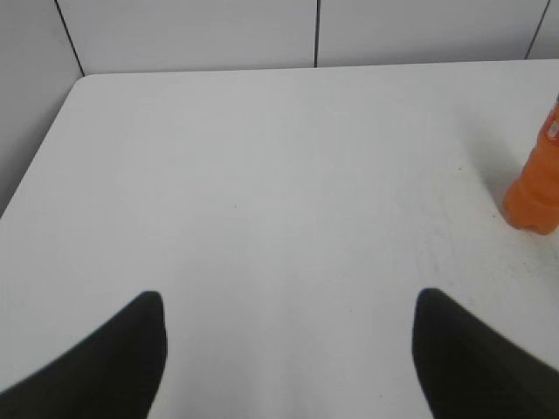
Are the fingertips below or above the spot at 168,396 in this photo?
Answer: above
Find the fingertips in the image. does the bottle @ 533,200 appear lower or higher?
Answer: higher
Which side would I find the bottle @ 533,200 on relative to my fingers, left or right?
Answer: right
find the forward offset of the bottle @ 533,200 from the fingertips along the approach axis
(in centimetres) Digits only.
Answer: 29.8
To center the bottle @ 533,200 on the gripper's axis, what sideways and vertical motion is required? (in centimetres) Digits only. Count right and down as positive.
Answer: [24.4, 8.2]
